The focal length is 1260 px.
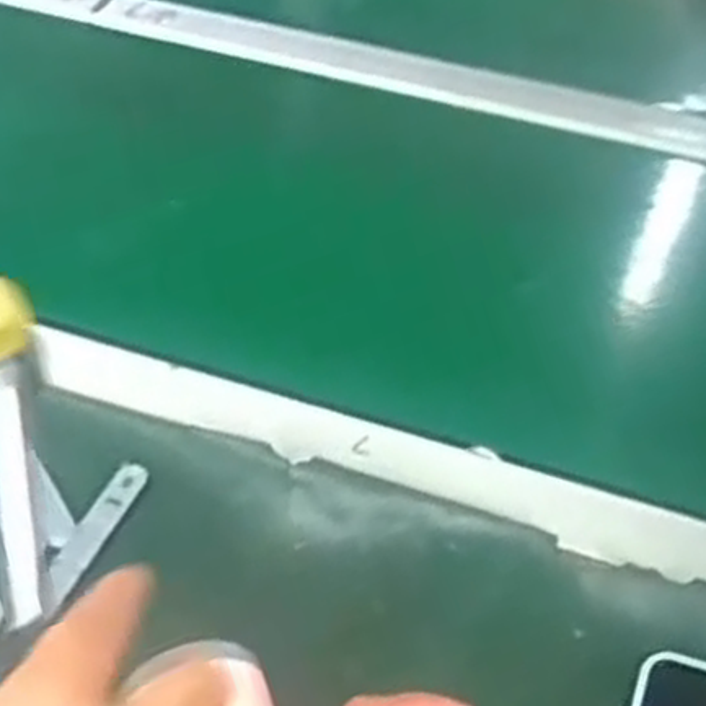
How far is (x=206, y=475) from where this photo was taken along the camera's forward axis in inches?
23.82

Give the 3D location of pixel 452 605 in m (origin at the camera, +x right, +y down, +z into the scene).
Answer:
(0.045, 0.112, 0.567)

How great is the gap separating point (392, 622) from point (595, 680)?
9.2 cm

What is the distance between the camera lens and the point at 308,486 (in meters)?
0.598

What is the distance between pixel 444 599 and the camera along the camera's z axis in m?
0.569

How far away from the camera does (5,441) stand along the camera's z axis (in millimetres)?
428

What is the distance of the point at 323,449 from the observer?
642 millimetres

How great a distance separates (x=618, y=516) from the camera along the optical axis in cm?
60.1

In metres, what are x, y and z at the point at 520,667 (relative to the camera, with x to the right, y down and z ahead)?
(0.073, 0.135, 0.549)

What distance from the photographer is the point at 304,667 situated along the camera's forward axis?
1.823ft

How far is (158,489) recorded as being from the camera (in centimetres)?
60.3

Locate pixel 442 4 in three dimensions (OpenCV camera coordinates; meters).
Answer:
(0.088, -0.341, 1.215)

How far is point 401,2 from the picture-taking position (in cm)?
124.4
